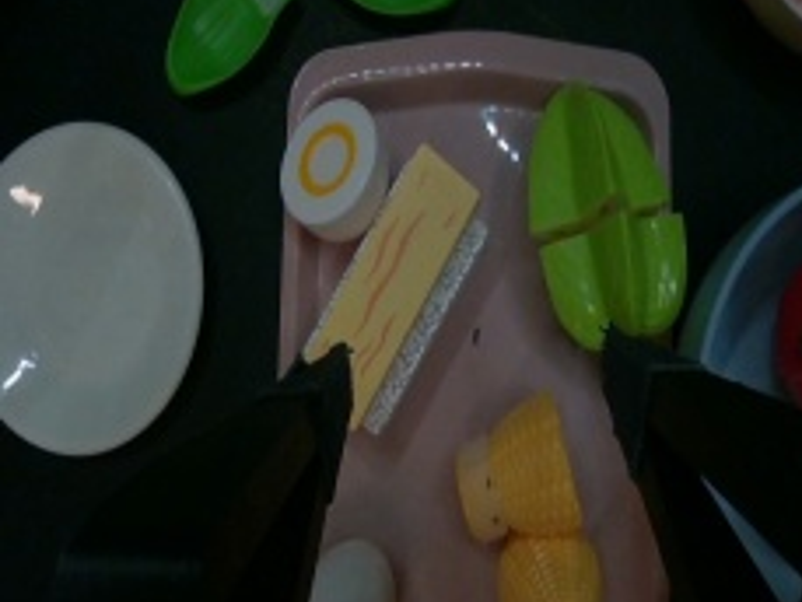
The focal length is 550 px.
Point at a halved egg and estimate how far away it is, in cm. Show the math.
Location: (334, 162)
Edges: (281, 169), (386, 169)
Apparent span = 386 - 281 = 105 px
Physical span ≈ 4.1 cm
Depth = focal length · physical span / apparent span = 550 · 4.1 / 105 = 21.5 cm
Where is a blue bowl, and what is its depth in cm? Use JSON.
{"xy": [740, 274], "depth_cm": 18.8}
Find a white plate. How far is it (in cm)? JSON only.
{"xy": [92, 281], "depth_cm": 24.1}
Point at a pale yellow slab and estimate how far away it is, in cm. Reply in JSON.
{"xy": [397, 281], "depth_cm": 21.1}
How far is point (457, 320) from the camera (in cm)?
23.0
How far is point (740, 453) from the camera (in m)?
0.087
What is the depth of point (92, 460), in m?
0.238
